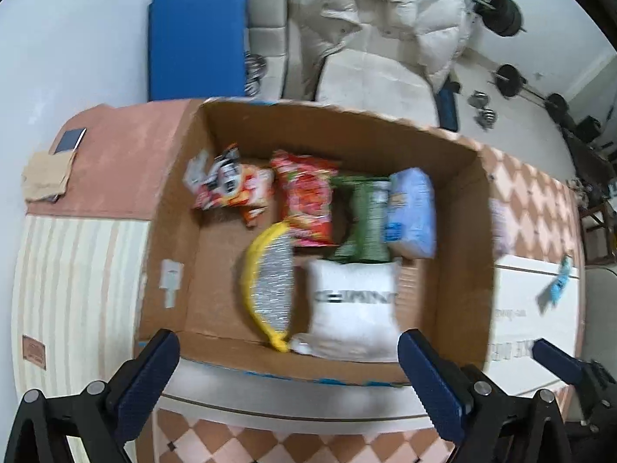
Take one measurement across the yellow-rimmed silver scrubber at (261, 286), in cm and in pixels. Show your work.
Physical size ≈ 5.5 cm
Edge pixels: (241, 286), (294, 286)
Size in the image = 294 - 241 = 53 px
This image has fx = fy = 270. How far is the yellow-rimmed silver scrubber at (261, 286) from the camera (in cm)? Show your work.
Distance from the camera = focal length * physical size / size in the image = 270 * 5.5 / 53 = 28.0 cm
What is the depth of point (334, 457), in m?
0.278
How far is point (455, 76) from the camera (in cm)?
128.1
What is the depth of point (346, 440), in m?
0.284
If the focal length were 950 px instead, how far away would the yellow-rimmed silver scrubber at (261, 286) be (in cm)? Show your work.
Distance from the camera = focal length * physical size / size in the image = 950 * 5.5 / 53 = 98.6 cm
